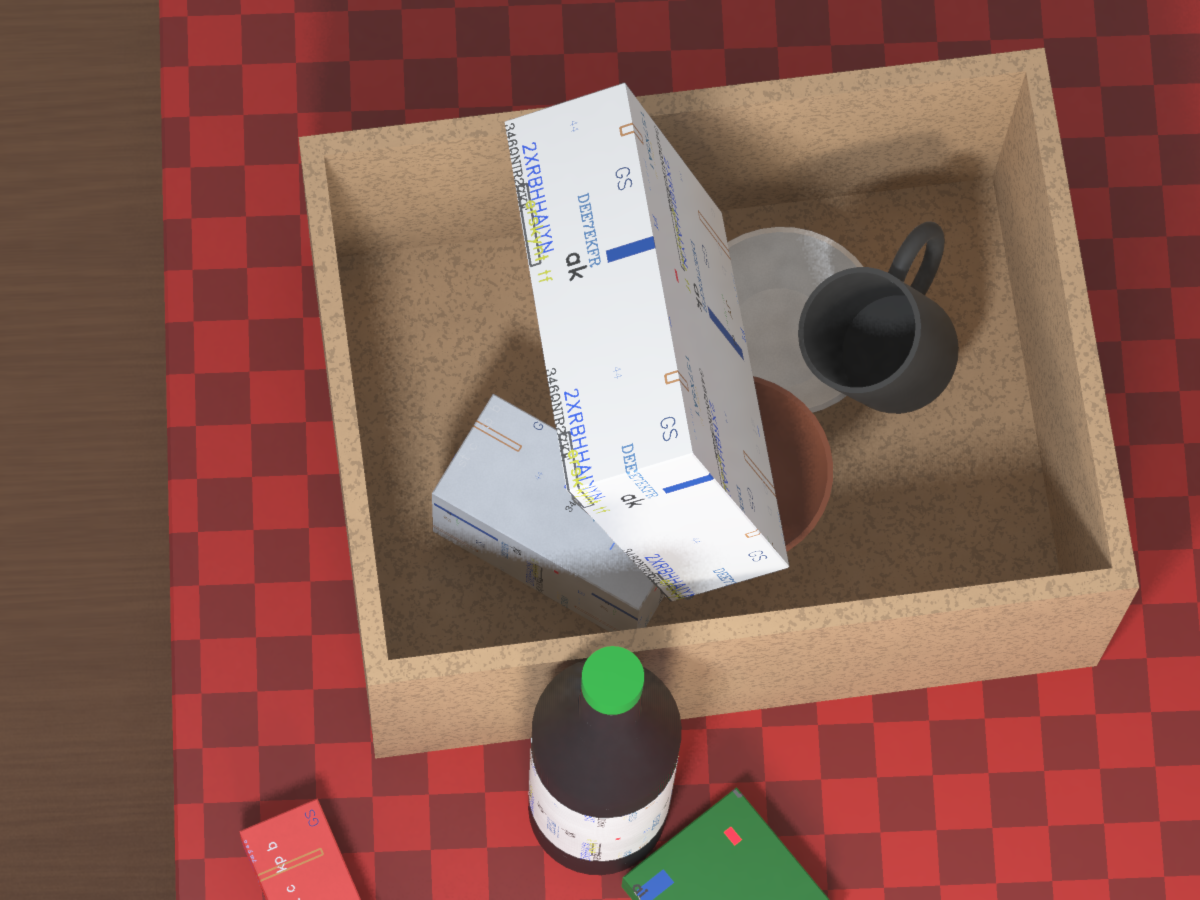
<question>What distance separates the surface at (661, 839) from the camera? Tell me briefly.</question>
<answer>From where the picture was taken, the surface at (661, 839) is about 2.49 meters away.</answer>
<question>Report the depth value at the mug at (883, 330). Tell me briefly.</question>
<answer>The distance from the camera to the mug at (883, 330) is 2.52 meters.</answer>
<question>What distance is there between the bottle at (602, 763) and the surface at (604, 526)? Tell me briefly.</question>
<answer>Between the bottle at (602, 763) and the surface at (604, 526), the distance is 0.12 meters.</answer>
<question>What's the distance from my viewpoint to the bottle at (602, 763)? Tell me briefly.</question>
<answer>The distance between the lens and the bottle at (602, 763) is 2.27 meters.</answer>
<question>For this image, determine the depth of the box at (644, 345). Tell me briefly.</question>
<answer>The camera sees the box at (644, 345) at a depth of 2.26 meters.</answer>
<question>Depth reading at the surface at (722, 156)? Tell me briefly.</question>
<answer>In this image, the depth of the surface at (722, 156) is roughly 2.50 meters.</answer>
